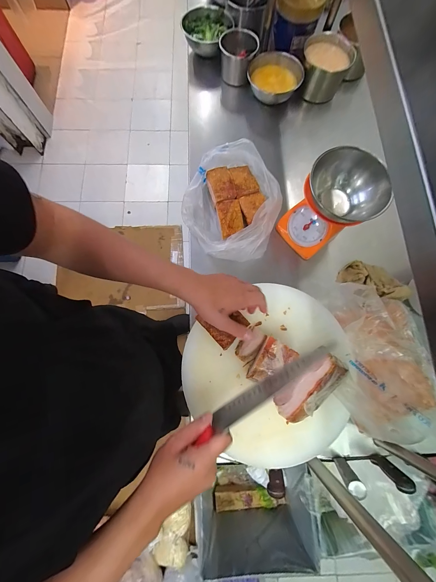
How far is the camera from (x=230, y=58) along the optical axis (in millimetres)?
725

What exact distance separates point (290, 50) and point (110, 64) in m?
2.102

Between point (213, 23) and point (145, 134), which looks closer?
point (213, 23)

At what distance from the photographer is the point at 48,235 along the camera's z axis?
1.130ft

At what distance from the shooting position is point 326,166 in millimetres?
524

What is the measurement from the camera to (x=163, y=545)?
3.680 feet

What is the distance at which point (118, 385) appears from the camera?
1.001 feet

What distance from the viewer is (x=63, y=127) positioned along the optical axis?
1.869 meters

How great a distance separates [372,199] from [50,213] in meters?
0.589

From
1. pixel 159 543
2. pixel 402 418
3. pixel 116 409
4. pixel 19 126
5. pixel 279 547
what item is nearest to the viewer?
pixel 116 409

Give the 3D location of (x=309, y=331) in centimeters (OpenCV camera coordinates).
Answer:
(19.5, 8.7, 50.6)

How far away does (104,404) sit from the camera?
275 millimetres

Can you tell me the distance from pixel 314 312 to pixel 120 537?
1.535 feet

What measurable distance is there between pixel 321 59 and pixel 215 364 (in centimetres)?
100.8

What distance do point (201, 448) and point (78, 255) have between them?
34.0 cm

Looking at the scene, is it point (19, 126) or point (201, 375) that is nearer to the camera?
point (201, 375)

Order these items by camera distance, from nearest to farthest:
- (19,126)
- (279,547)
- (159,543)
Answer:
(279,547) → (159,543) → (19,126)

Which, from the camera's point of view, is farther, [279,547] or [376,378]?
[279,547]

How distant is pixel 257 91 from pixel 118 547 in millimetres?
1062

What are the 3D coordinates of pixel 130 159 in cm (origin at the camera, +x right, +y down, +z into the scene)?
(-65.5, -98.5, 177.9)

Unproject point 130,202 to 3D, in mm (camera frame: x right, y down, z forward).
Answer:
(-615, -620, 1661)

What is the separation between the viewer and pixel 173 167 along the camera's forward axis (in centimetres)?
175.5

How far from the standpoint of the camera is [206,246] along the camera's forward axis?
23.16 inches
